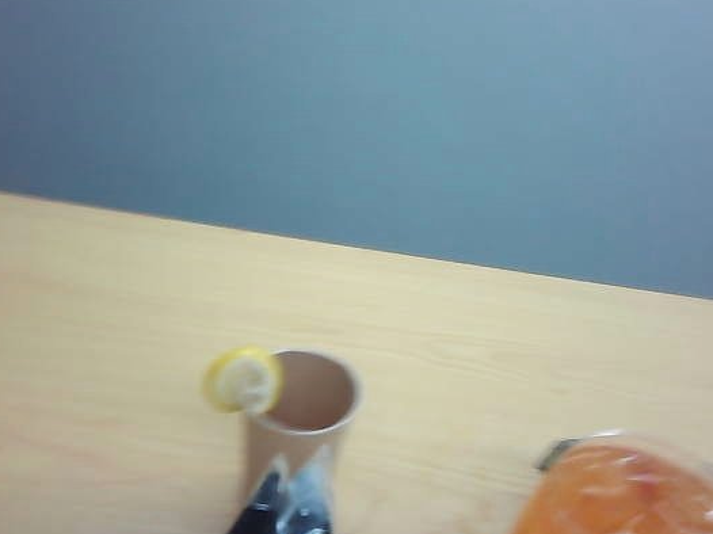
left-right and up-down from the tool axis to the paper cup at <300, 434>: 1.7 cm to the left, 17.4 cm down
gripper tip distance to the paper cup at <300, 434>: 25.4 cm
